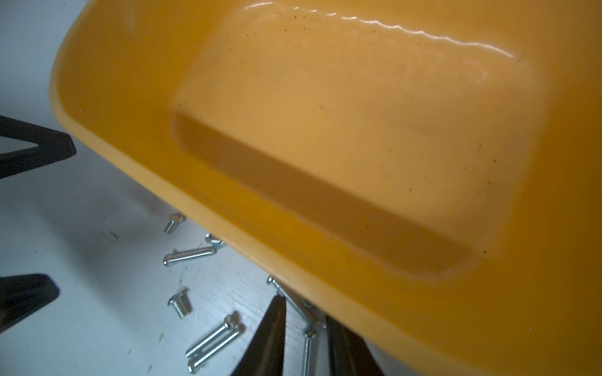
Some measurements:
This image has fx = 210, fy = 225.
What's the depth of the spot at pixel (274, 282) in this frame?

About 12.0 cm.

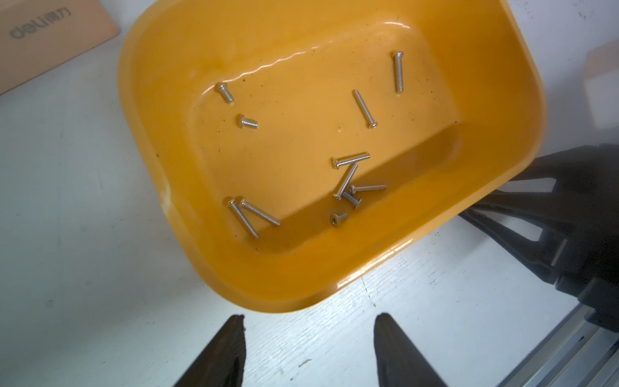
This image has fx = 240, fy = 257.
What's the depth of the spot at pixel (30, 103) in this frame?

About 15.9 cm.

